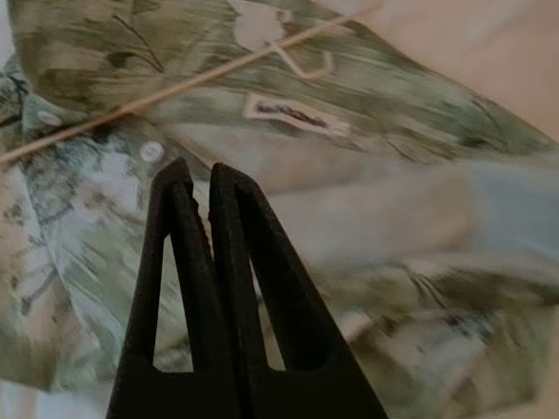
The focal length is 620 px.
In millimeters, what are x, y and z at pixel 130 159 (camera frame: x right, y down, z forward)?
(-80, -27, 320)

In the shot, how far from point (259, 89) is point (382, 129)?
0.07m

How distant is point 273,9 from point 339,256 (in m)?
0.15

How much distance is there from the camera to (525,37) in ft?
1.34

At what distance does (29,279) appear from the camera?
0.32 m

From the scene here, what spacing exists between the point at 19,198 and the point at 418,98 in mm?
233

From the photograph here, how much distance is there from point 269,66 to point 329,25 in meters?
0.04

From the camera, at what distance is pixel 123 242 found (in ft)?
0.98

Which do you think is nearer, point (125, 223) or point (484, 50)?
point (125, 223)

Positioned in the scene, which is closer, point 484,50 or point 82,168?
point 82,168

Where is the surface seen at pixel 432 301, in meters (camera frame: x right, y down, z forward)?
(0.073, 0.045, 0.321)

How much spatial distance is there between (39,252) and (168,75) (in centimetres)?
12.6

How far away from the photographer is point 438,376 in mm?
330

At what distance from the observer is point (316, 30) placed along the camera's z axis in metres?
0.36

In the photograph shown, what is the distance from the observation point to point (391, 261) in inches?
12.23

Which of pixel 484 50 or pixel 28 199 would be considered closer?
pixel 28 199

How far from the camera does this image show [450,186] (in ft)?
1.05

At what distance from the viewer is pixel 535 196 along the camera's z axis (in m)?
0.32

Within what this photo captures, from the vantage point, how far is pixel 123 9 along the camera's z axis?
0.34m

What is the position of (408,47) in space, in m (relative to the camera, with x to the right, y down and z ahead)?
(0.075, -0.098, 0.391)

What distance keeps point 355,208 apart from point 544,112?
0.16 m
